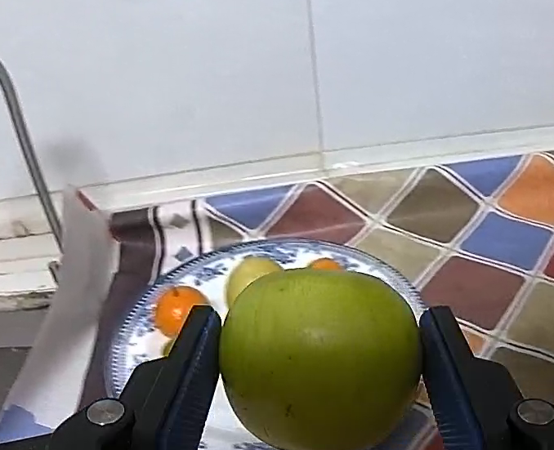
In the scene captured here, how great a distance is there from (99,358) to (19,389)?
66 mm

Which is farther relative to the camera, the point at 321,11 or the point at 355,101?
the point at 355,101

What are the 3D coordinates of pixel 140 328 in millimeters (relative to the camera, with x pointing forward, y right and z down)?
(357, -101, 77)

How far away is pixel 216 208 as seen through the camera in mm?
438

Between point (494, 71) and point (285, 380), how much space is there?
0.409 meters

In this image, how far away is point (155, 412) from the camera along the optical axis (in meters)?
0.082

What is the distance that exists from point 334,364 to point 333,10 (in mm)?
349

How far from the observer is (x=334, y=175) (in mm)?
441

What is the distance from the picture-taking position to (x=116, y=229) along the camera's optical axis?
0.442 meters

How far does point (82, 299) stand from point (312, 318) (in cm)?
31.4

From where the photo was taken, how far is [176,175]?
0.457 meters

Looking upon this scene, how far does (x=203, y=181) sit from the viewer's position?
0.459 m

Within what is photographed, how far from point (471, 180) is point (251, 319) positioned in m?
0.378

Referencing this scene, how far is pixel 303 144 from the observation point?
1.473ft

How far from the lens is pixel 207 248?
0.452 metres

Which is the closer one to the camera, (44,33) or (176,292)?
(176,292)

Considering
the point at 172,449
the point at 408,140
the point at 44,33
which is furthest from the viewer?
the point at 408,140

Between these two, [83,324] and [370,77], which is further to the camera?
[370,77]

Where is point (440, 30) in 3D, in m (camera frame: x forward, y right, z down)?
(0.396, 0.140, -0.168)

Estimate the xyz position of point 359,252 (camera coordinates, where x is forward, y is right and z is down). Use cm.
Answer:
(39.7, 6.6, 2.3)

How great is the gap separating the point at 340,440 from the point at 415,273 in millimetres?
293

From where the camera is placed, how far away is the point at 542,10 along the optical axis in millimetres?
385

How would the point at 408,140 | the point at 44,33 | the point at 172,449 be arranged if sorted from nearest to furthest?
the point at 172,449 → the point at 44,33 → the point at 408,140
